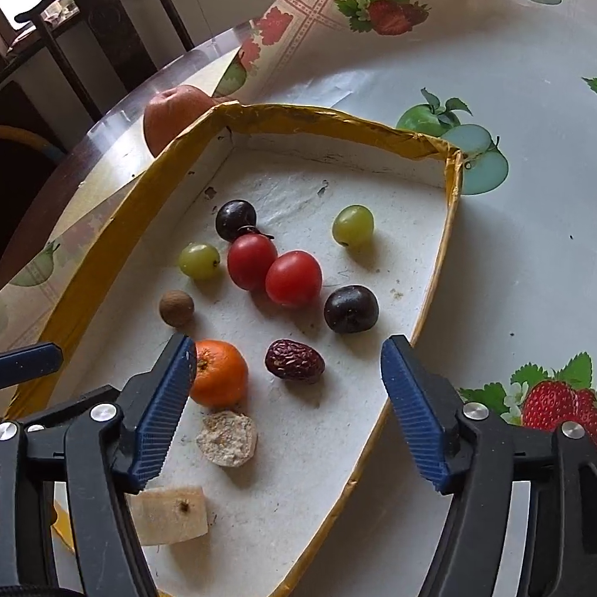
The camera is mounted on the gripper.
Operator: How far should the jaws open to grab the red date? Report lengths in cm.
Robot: Measured across, the red date comes to 1.9 centimeters.
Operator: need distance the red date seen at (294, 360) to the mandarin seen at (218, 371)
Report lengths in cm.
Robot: The real-world distance between the red date and the mandarin is approximately 3.7 centimeters.
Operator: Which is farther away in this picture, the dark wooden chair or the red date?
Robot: Ranking the dark wooden chair and the red date by depth, the farther comes out as the dark wooden chair.
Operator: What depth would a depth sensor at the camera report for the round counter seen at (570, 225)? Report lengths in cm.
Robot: The distance between the lens and the round counter is 17.4 centimeters.
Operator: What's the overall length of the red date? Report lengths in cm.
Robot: The overall length of the red date works out to 3.0 centimeters.
